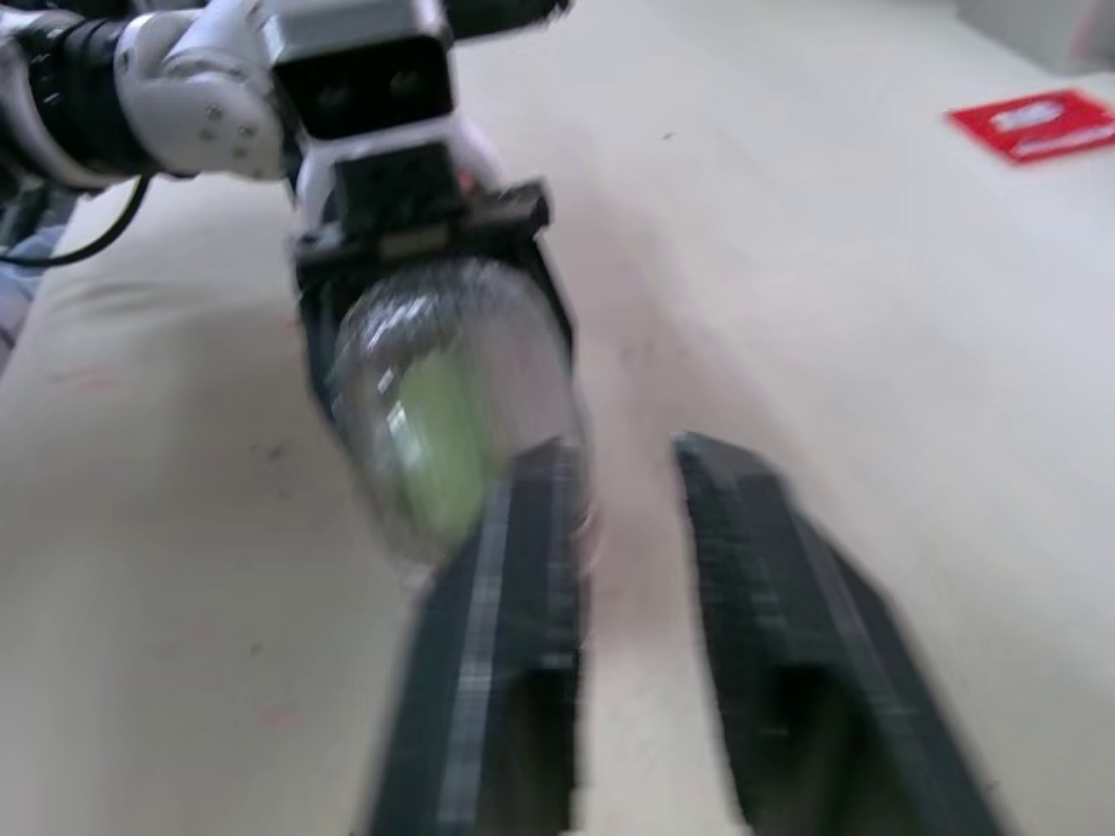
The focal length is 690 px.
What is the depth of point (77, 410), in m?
0.28
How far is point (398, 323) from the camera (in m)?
0.14
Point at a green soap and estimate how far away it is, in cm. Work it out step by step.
Location: (443, 439)
Edges: (401, 459), (488, 437)
Span in the image = √((488 − 401)² + (459 − 437)²) = 90 px
True span ≈ 1.7 cm
Distance from the camera = focal length × true span / span in the image = 690 × 1.7 / 90 = 13.0 cm
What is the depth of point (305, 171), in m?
0.20
